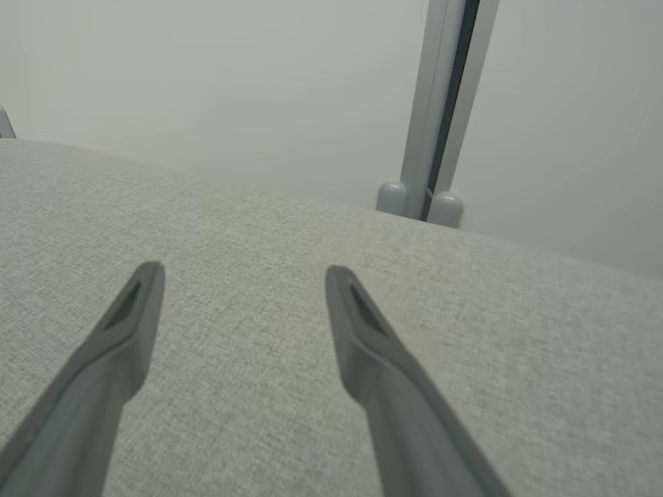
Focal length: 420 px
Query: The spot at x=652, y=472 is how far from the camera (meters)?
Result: about 0.150 meters
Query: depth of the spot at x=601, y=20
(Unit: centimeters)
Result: about 41.6 centimeters
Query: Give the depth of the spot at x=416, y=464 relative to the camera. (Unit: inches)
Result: about 2.6 inches
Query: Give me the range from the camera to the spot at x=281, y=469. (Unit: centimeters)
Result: about 13.4 centimeters
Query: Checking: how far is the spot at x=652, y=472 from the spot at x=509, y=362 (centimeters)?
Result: about 5.5 centimeters
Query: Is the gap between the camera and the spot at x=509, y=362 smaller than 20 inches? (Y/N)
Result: Y
